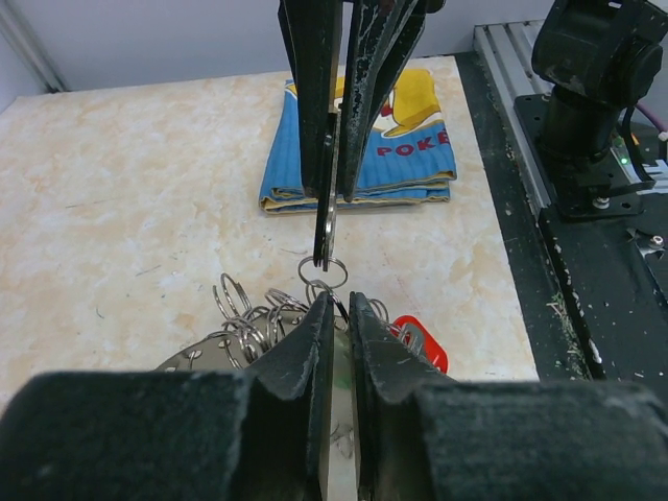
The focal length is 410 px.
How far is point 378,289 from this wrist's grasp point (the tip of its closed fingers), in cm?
19.7

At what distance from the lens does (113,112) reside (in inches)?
23.45

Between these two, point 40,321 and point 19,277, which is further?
point 19,277

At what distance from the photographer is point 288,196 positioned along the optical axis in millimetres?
402

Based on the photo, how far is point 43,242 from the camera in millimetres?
432

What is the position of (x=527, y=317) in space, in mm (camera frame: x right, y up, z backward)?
(152, -54, -327)

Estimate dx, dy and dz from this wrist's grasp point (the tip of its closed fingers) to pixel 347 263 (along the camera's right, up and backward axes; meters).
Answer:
(0.006, 0.008, -0.215)

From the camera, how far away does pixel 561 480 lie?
0.029 m

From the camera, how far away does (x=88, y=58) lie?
68.9 cm

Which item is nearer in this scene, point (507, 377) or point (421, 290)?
point (507, 377)

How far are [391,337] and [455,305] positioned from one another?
0.240 meters

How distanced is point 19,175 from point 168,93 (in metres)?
0.228

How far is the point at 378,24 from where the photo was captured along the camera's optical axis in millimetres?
102

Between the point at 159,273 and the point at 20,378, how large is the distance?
0.439ft

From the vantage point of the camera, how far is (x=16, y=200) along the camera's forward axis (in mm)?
485

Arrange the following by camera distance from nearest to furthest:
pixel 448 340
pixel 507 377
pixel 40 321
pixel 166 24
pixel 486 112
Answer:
pixel 507 377 → pixel 448 340 → pixel 40 321 → pixel 486 112 → pixel 166 24

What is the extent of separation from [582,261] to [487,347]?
0.115 m

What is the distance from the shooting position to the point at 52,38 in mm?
665

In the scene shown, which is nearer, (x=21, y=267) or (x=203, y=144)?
(x=21, y=267)

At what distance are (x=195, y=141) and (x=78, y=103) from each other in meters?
0.260

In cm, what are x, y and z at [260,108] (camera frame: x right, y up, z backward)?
(-10.7, 19.4, -55.2)

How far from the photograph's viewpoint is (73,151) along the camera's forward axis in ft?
1.775

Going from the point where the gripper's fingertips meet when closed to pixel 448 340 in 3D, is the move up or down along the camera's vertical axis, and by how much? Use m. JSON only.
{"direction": "down", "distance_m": 0.048}

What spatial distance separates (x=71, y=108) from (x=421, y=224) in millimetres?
579

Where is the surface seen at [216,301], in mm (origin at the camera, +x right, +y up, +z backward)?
(-107, -44, -355)

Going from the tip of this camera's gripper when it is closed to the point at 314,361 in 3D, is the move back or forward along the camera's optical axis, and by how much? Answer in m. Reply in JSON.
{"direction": "back", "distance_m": 0.063}

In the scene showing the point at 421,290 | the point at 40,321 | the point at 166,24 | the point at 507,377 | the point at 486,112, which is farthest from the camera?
the point at 166,24
